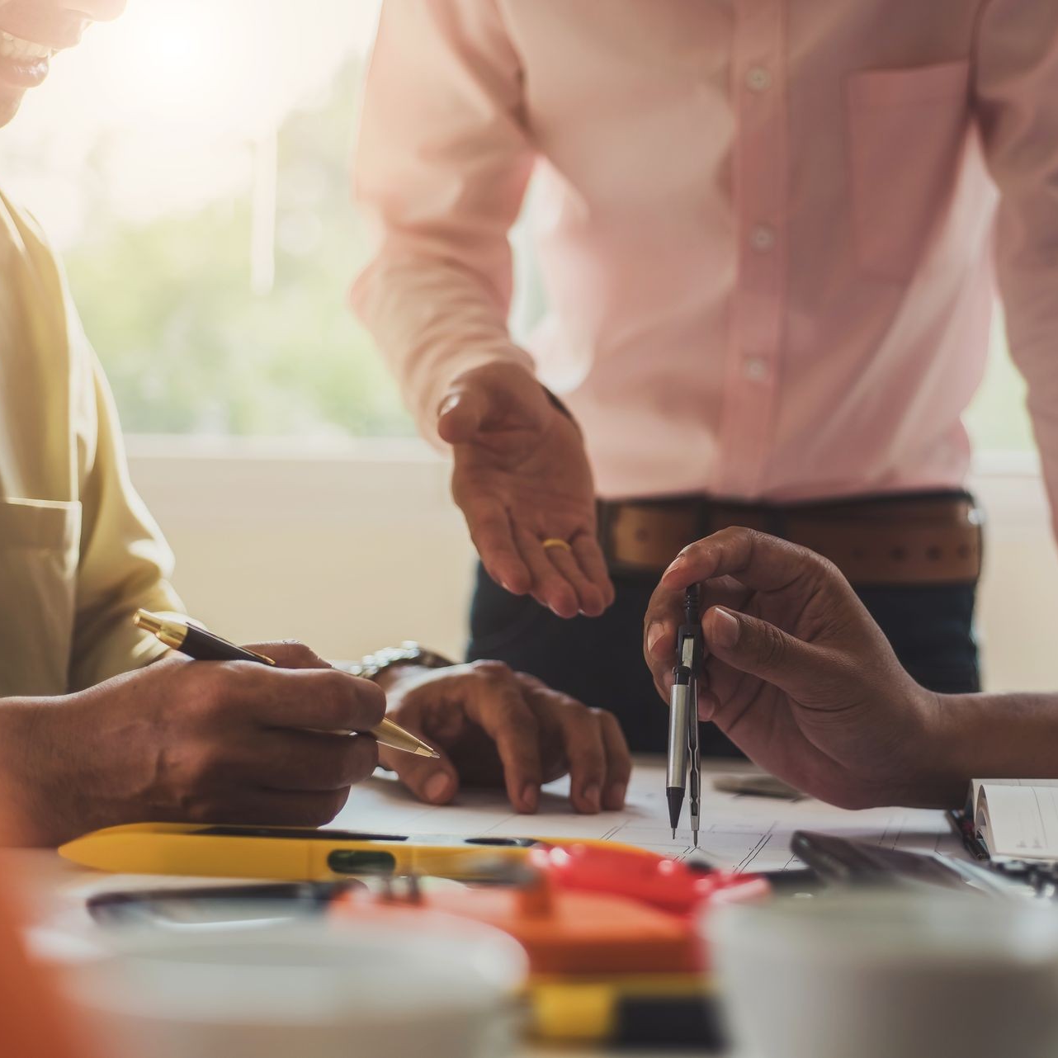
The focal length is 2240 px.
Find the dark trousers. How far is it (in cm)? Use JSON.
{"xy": [621, 648], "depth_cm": 166.8}
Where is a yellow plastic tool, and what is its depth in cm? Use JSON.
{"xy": [300, 852], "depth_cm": 102.0}
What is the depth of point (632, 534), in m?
1.680
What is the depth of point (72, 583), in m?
1.473
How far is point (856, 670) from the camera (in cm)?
123.7
